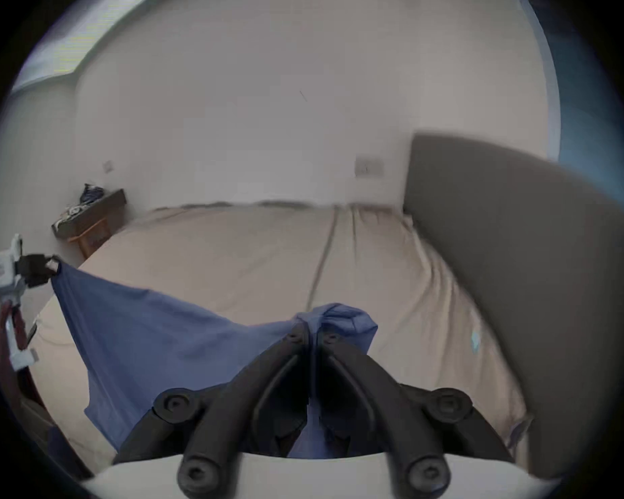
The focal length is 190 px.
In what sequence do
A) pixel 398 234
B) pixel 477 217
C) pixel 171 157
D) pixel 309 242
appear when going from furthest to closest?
1. pixel 171 157
2. pixel 398 234
3. pixel 309 242
4. pixel 477 217

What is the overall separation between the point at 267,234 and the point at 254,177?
0.466 metres

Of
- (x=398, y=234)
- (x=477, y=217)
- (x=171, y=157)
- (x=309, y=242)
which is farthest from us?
(x=171, y=157)

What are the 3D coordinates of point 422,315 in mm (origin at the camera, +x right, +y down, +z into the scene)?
(325, 195, 482)

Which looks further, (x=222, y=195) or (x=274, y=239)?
(x=222, y=195)

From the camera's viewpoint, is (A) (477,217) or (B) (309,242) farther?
(B) (309,242)

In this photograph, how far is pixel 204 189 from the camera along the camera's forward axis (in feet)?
3.702

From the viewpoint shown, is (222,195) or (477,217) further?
(222,195)

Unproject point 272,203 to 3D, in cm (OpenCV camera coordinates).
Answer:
(-25.0, -29.6, 118.6)

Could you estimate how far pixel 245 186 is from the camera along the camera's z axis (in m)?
1.125

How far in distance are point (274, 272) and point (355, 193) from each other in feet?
2.515

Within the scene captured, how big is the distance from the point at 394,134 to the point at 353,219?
0.577 meters

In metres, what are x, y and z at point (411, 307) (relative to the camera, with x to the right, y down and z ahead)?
(0.299, 0.176, 0.510)

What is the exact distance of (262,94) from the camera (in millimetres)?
817

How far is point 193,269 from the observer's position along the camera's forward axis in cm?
63.5

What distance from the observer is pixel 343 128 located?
929 mm

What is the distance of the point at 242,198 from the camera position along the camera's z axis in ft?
3.842

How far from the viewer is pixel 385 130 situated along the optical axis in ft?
2.999

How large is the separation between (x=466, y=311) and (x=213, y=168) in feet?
4.804

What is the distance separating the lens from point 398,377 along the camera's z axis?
1.118 feet

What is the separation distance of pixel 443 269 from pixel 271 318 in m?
0.669

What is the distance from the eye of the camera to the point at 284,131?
944mm

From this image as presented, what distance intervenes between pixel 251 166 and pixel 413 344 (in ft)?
3.843
